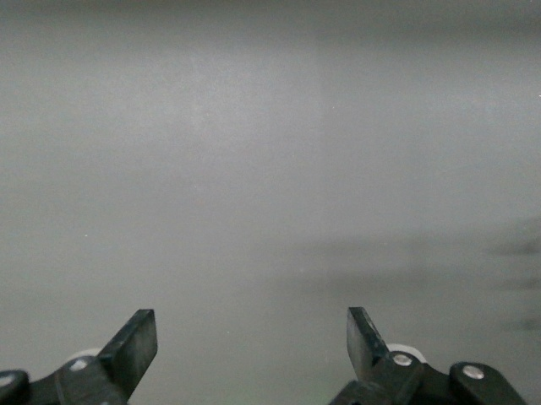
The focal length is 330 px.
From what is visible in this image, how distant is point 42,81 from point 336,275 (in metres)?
0.61

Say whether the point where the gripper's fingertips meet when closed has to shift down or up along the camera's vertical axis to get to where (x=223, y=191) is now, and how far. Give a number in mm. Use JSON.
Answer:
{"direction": "up", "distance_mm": 89}

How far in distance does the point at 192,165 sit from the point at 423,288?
18.56 inches

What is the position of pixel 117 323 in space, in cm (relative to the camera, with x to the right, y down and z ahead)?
(-29.5, 22.2, 61.5)

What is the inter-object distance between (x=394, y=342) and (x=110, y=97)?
0.67 metres

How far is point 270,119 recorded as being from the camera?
0.56 m

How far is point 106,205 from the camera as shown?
583 mm

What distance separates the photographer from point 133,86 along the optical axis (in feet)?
1.82

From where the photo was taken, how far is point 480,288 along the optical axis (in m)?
0.59

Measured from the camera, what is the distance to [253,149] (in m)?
0.56

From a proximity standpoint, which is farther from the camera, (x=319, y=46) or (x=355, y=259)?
(x=355, y=259)

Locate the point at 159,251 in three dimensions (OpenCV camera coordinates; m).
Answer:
(-0.207, 0.083, 0.594)

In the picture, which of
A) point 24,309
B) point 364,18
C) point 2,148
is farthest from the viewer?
point 24,309

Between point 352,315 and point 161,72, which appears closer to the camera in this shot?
point 352,315

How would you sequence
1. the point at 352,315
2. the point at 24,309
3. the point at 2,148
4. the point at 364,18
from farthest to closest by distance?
the point at 24,309 → the point at 2,148 → the point at 364,18 → the point at 352,315

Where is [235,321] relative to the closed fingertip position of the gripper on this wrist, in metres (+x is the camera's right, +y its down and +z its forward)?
(-0.060, 0.152, 0.445)

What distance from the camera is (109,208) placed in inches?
23.00

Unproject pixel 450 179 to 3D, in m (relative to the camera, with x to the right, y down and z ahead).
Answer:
(0.307, -0.047, 0.565)

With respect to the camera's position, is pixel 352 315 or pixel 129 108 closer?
pixel 352 315

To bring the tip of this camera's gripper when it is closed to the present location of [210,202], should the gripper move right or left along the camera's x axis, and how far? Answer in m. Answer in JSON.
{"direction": "left", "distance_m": 0.100}

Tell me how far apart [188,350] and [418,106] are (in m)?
0.60

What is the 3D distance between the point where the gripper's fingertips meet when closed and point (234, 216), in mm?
424

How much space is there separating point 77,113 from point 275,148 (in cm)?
34.8

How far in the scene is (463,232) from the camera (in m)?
0.58

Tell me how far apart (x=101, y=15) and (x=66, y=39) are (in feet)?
0.24

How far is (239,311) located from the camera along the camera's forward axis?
607 millimetres

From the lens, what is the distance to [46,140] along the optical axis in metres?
0.57
